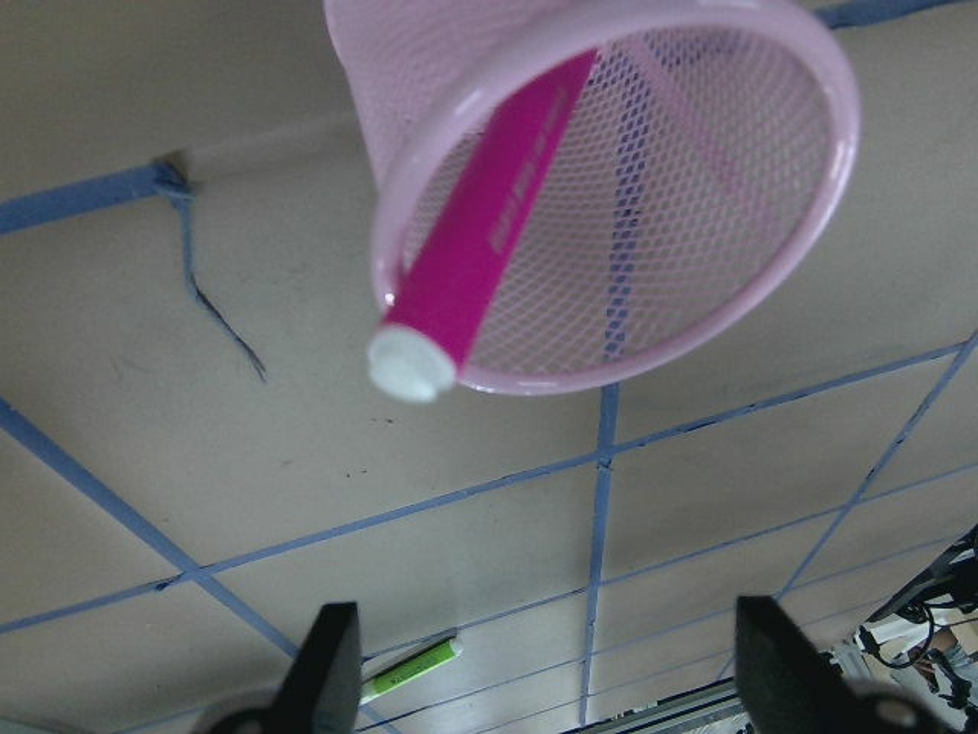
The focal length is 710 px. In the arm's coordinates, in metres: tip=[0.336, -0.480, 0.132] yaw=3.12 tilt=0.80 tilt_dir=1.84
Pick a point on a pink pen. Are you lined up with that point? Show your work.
Pink pen: at (422, 343)
Going straight down, the gripper lands at: (407, 241)
Error right in the picture ≈ -0.016 m (measured parallel to the ground, though from here the point appears right of the landing spot)
Error up in the picture ≈ 0.077 m (measured parallel to the ground, though from here the point appears below the landing spot)
Picture right, in the arm's axes = (cos(yaw), sin(yaw)) = (cos(3.12), sin(3.12)) = (-1.000, 0.022)
Picture up, in the arm's axes = (-sin(yaw), cos(yaw)) = (-0.022, -1.000)
Move = error right * picture right + error up * picture up = -0.016 * (-1.000, 0.022) + 0.077 * (-0.022, -1.000) = (0.014, -0.077) m
Goal = tip + move = (0.336, -0.480) + (0.014, -0.077) = (0.350, -0.557) m
Length of the move = sqrt(0.014^2 + (-0.077)^2) = 0.078 m
Lined up (within 0.02 m)? 0.078 >= 0.02, so no
